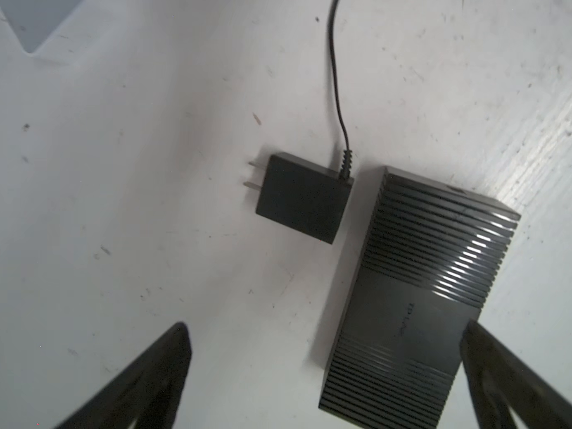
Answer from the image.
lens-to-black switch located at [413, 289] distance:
15.0 centimeters
